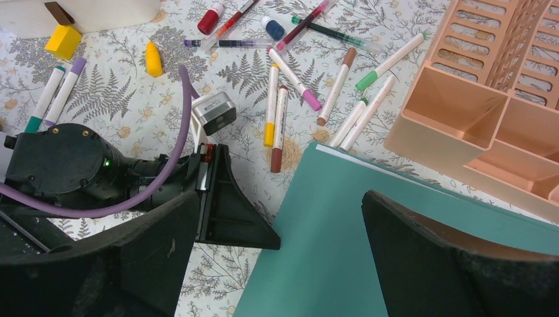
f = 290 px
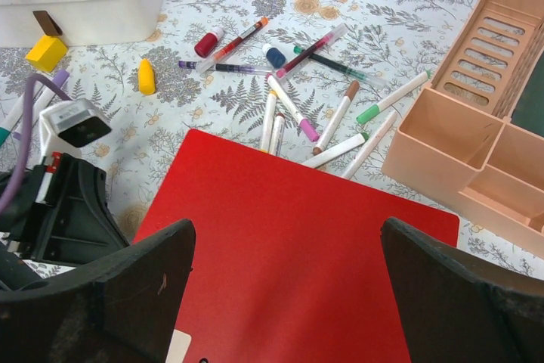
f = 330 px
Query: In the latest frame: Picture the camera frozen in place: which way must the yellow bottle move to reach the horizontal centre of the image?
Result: right
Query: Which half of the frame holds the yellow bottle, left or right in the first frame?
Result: left
